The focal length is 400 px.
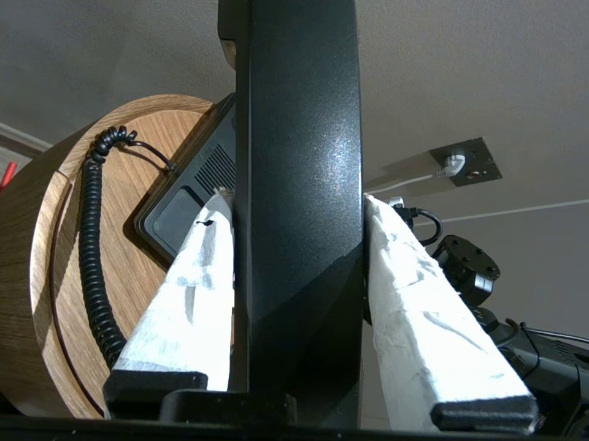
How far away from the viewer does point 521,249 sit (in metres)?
0.896

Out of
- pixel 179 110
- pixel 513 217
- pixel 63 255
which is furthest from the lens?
pixel 513 217

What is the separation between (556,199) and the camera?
91.4 centimetres

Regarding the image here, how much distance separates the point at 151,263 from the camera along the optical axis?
37.5cm

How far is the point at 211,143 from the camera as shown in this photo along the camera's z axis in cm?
41.7

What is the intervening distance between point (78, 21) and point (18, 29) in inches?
3.09

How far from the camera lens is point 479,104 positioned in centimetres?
62.9

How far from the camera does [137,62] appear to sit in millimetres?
517

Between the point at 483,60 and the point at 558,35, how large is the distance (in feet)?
0.257

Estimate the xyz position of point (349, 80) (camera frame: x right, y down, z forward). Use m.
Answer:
(0.014, -0.037, 0.108)

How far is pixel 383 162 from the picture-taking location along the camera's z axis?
0.809 metres

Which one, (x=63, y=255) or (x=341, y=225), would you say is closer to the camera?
(x=341, y=225)

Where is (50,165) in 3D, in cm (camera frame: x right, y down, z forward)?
(-21.0, -4.7, 33.2)

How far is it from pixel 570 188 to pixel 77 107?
3.067 ft

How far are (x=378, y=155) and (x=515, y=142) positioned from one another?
22.4 centimetres

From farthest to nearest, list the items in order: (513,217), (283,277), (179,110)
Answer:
(513,217) > (179,110) > (283,277)

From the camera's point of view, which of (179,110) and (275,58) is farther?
(179,110)

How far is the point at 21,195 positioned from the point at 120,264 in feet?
0.338

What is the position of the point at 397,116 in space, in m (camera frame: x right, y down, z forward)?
(0.163, -0.166, 0.661)

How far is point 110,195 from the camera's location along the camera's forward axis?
0.353 metres

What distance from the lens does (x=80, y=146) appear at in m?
0.339

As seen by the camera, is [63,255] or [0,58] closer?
[63,255]

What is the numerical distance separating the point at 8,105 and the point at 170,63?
1.000ft
